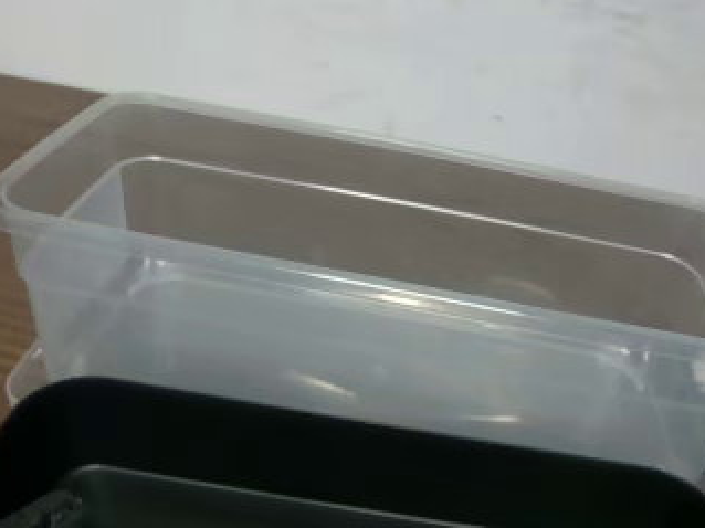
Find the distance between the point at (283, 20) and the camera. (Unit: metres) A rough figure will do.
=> Its depth is about 0.59 metres.
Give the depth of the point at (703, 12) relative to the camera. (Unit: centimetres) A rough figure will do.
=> It's roughly 52 centimetres from the lens.
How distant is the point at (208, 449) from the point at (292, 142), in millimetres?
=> Around 161 millimetres, point to point.
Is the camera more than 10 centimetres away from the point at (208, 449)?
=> Yes.
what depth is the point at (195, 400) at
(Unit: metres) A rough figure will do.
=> It's about 0.29 metres away.
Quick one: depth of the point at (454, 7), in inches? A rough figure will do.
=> Around 22 inches.
